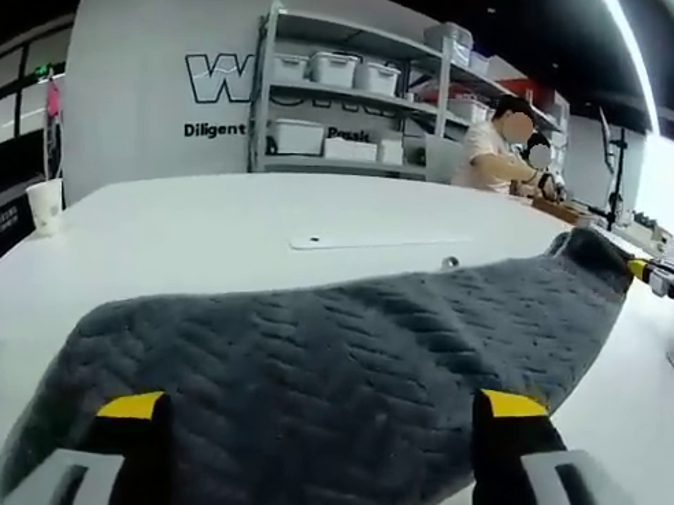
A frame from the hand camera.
| depth reading for the white table at (217, 237) (cm) | 33 |
| depth of the surface at (534, 378) (cm) | 14 |
| the surface at (419, 85)/the surface at (136, 60) farther from lens | surface at (419, 85) |
| the surface at (403, 170) distance from lens (cm) | 242 |
